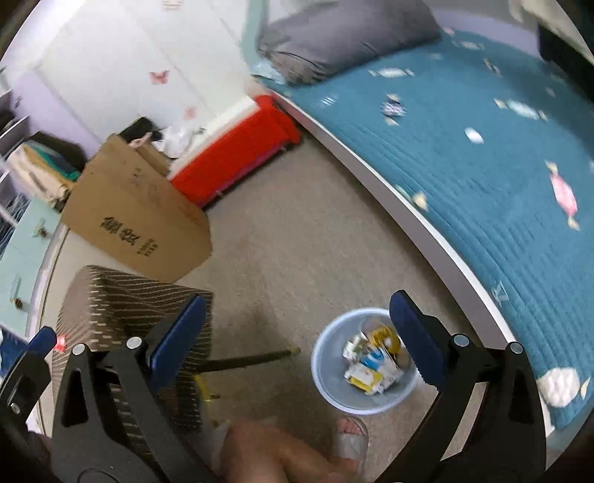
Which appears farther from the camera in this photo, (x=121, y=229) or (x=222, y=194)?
(x=222, y=194)

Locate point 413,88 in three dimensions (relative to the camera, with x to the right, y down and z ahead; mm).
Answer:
(364, -446, 550)

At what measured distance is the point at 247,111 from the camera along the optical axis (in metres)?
1.132

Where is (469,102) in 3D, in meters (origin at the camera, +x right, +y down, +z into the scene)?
(0.473, -0.351, 0.420)

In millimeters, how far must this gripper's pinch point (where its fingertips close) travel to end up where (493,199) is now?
391

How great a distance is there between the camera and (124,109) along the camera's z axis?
1.013 metres

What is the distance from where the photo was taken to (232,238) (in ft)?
3.941

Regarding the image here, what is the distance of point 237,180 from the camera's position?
1.365 meters

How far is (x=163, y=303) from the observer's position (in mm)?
368

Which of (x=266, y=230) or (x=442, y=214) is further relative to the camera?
(x=266, y=230)

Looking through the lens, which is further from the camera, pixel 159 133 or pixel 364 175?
pixel 159 133

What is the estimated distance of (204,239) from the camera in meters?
1.222

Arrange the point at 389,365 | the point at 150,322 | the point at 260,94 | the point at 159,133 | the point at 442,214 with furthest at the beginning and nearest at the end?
1. the point at 260,94
2. the point at 159,133
3. the point at 389,365
4. the point at 442,214
5. the point at 150,322

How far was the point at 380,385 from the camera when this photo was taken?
0.492 m

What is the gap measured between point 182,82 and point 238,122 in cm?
53.0

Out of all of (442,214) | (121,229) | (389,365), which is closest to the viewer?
(442,214)

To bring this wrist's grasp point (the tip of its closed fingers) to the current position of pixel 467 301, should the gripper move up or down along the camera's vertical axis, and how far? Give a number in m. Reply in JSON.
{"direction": "down", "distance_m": 0.091}

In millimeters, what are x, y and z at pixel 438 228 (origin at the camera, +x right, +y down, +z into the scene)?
(245, -3, 346)

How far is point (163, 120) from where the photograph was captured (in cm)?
120.4

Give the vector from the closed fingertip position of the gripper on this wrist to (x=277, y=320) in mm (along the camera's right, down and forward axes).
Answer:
(-81, 317, 713)

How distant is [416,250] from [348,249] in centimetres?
26.4

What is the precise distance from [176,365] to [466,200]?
0.438 meters

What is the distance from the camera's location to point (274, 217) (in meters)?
1.138

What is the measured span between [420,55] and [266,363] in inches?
56.03

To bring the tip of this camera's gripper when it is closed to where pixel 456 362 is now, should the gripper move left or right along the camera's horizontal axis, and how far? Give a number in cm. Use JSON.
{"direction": "right", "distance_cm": 5.3}

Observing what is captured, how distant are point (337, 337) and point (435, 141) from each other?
1.748 feet

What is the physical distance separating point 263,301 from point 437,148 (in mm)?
825
